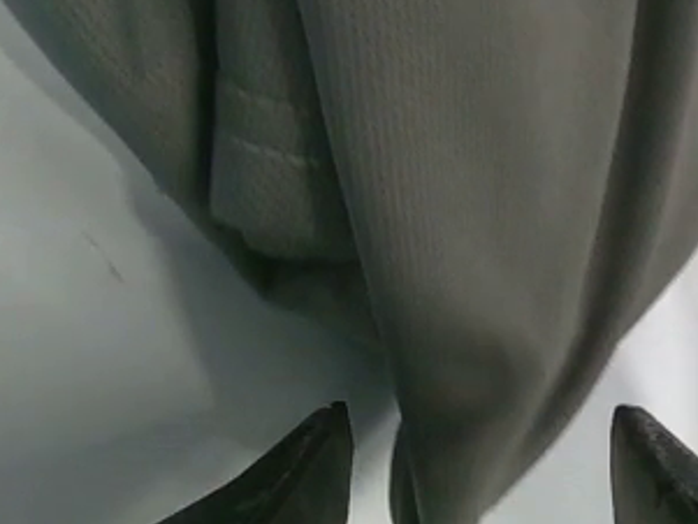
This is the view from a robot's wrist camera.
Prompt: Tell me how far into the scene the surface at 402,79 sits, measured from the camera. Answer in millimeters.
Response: 119mm

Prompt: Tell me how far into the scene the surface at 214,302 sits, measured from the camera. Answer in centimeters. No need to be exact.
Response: 15cm

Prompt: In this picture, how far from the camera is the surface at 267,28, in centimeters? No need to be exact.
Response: 12cm

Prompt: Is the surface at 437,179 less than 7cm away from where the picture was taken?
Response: no

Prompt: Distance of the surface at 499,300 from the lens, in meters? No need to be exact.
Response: 0.14m

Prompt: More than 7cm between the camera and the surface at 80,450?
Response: yes

